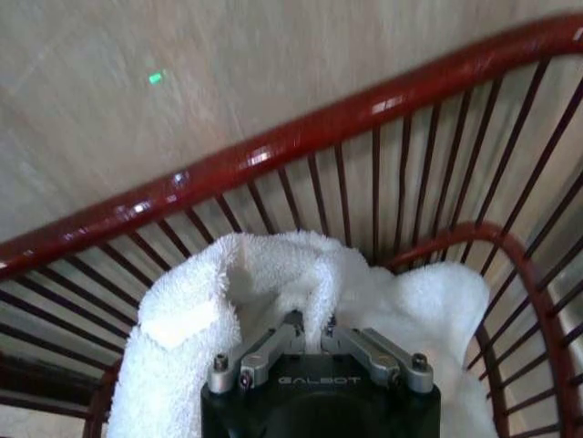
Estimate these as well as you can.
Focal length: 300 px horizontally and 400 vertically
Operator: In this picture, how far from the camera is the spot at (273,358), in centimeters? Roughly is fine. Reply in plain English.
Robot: In this image, the depth of the spot at (273,358) is roughly 13 cm.
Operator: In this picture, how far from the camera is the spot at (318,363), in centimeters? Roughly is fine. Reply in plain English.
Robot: In this image, the depth of the spot at (318,363) is roughly 13 cm.
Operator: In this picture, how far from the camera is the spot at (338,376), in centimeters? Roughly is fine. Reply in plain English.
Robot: In this image, the depth of the spot at (338,376) is roughly 12 cm.
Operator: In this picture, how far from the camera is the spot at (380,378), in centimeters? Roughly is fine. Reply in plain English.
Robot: In this image, the depth of the spot at (380,378) is roughly 12 cm.
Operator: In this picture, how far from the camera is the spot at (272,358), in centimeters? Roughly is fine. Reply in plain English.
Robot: In this image, the depth of the spot at (272,358) is roughly 13 cm.
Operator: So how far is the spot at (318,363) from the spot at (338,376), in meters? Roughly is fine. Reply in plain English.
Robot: Measured in 3D, the distance from the spot at (318,363) to the spot at (338,376) is 0.01 m.
